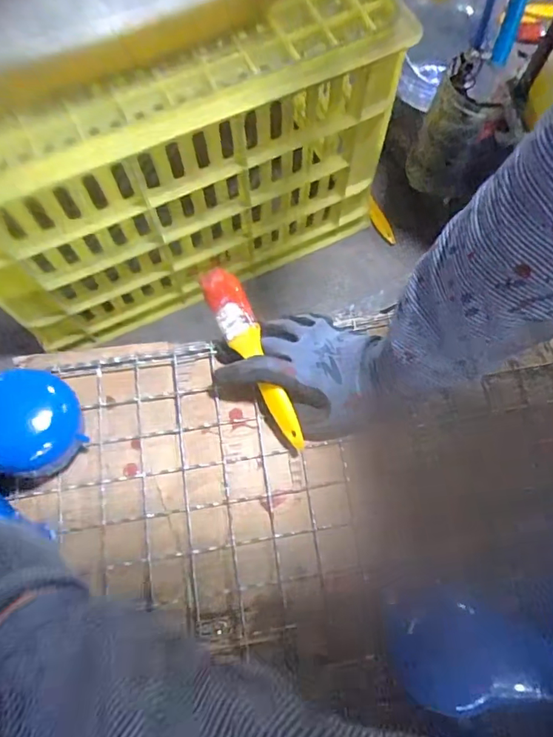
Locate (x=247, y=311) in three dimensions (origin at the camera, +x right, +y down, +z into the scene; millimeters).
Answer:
(-25, -50, 427)

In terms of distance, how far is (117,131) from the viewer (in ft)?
1.379

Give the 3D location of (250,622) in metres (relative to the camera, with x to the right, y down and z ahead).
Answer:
(-0.021, 0.207, 0.392)

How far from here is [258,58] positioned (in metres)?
0.441

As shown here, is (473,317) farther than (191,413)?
No

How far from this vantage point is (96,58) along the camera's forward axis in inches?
16.72

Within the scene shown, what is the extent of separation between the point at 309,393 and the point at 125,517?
0.187 m

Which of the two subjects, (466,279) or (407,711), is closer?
(466,279)

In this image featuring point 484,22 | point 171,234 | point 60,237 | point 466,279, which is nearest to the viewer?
point 466,279

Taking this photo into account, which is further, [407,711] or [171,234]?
[171,234]

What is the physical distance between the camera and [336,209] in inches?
26.67

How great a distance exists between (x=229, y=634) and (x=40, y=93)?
1.566 ft

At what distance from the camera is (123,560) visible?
400 mm

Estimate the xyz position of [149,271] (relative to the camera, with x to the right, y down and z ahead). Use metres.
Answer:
(-0.153, -0.116, 0.596)

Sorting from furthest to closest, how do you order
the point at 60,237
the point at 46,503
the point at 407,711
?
the point at 60,237, the point at 46,503, the point at 407,711

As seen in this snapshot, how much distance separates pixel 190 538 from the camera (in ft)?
1.335

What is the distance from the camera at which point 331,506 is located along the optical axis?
0.419 meters

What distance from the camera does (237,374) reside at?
0.414 metres

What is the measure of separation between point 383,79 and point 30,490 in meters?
0.502

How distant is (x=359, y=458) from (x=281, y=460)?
0.230ft

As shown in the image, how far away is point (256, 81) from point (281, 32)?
0.061m

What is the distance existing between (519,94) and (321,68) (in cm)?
22.5

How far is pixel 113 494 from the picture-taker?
1.368 ft
